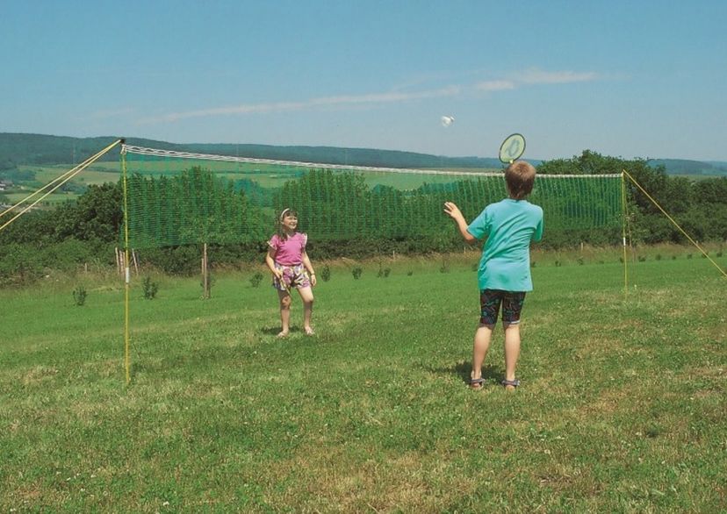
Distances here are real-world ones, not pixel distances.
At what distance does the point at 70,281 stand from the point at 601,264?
21261 millimetres

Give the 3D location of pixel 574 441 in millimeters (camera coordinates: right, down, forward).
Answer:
(1470, 1287, 5684)

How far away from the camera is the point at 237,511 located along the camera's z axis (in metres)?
4.68

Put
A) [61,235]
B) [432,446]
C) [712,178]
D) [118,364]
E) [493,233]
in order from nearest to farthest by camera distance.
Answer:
[432,446]
[493,233]
[118,364]
[61,235]
[712,178]

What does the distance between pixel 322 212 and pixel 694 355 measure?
14.9 m

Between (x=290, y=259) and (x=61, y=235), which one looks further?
(x=61, y=235)

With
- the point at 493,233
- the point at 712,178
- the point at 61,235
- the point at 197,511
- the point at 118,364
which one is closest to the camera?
the point at 197,511

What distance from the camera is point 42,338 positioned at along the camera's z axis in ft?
48.8

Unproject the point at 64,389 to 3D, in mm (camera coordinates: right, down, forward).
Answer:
(-3202, 1415, 8742)

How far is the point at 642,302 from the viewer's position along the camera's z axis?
14250mm

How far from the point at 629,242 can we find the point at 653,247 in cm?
204

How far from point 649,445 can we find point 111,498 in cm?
354

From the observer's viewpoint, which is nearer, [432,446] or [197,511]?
[197,511]

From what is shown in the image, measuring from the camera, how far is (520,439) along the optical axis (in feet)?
19.1

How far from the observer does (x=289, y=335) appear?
11617mm

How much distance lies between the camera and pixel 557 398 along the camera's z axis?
7.02 meters

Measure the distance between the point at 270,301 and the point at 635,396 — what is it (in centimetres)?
1321

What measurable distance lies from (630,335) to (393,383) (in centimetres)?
394

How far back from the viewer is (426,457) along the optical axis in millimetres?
5527

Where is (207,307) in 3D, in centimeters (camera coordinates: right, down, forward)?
(-357, 116, 1872)

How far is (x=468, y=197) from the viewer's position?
24.3m

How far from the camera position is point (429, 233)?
1005 inches

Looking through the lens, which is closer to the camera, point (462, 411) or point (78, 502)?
point (78, 502)
